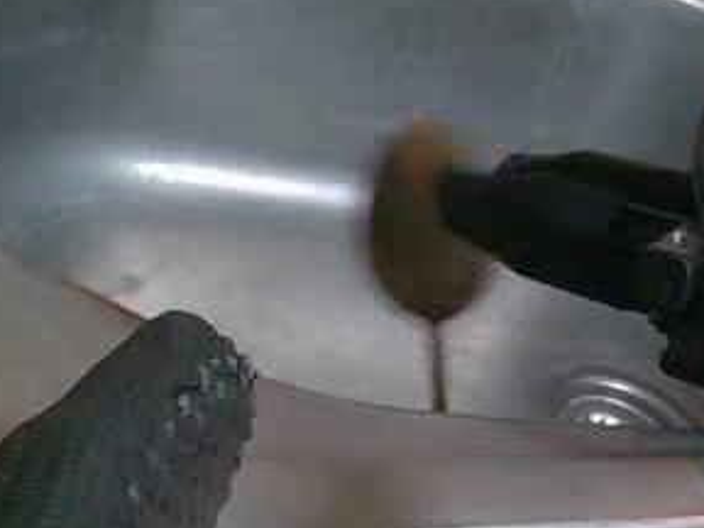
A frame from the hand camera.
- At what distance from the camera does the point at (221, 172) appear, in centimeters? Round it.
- 53 centimeters
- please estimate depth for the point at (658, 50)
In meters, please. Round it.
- 0.56 meters
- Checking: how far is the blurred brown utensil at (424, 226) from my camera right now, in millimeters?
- 305 millimeters
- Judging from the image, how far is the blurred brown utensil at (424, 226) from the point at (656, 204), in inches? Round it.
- 3 inches
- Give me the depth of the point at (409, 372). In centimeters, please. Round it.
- 50 centimeters
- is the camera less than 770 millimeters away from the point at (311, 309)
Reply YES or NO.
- YES
